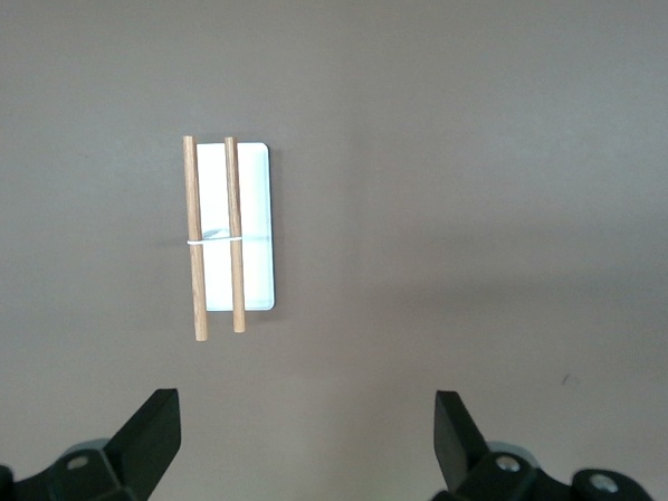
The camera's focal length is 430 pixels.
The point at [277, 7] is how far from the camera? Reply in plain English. 59.0 cm.
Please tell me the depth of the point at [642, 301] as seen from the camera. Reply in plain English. It's 64.6 cm away.
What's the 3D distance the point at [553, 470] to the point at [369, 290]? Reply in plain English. About 41.8 cm apart.
